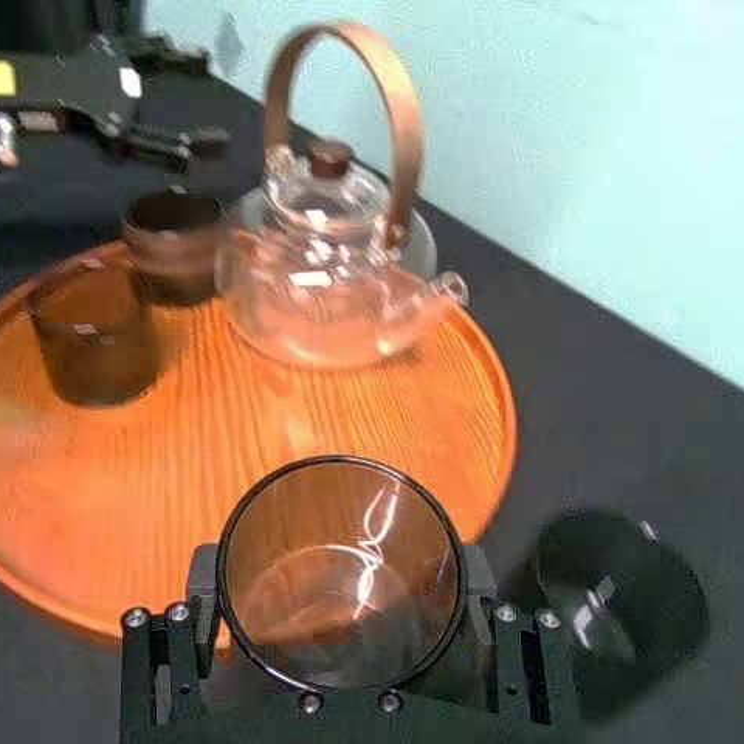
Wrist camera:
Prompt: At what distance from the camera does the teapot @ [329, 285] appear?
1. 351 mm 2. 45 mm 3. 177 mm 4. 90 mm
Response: 1

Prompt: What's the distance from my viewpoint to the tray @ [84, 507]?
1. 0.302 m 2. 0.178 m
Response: 1

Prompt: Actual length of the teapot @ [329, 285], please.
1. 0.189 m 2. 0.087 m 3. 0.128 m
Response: 1

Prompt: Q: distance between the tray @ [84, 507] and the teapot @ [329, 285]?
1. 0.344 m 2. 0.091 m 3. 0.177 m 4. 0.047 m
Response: 3

